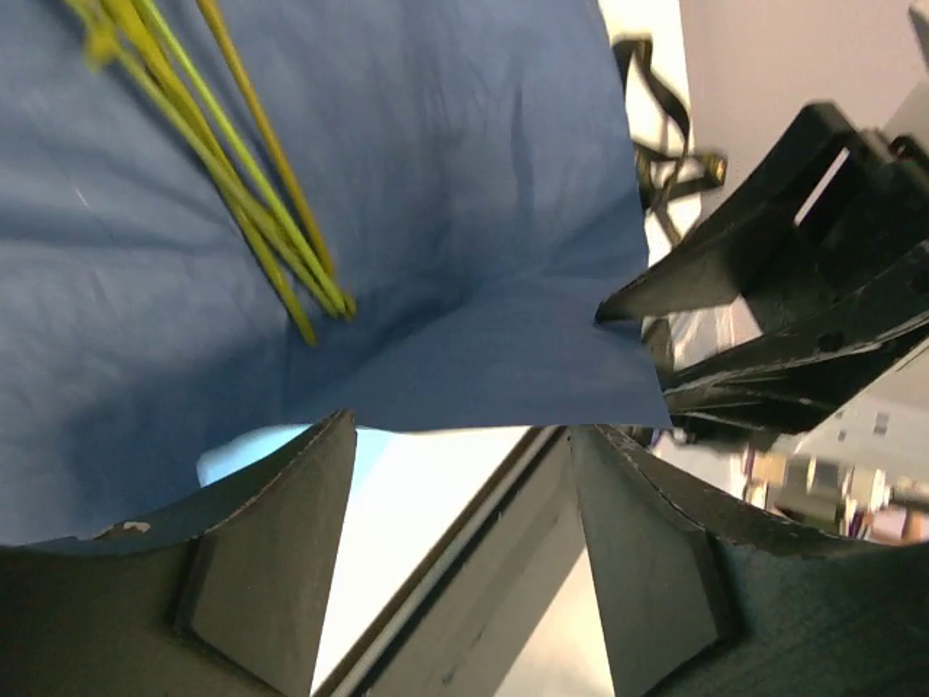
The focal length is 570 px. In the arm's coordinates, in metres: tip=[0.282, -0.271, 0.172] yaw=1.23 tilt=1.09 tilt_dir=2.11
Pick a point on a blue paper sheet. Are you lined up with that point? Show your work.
Blue paper sheet: pixel (453, 131)
Spot straight below the gripper: (186, 366)
Gap right in the picture ≈ 0.168 m
Gap up in the picture ≈ 0.130 m
Picture right, in the arm's axes = (cos(yaw), sin(yaw)) = (cos(1.23), sin(1.23)) = (0.334, 0.942)
Picture up, in the arm's axes = (-sin(yaw), cos(yaw)) = (-0.942, 0.334)
Move = gap right * picture right + gap up * picture up = 0.168 * (0.334, 0.942) + 0.130 * (-0.942, 0.334) = (-0.066, 0.202) m
Goal = tip + move = (0.282, -0.271) + (-0.066, 0.202) = (0.216, -0.069) m
Distance to move = sqrt((-0.066)^2 + 0.202^2) = 0.213 m
Lined up (within 0.02 m)? 0.213 >= 0.02, so no
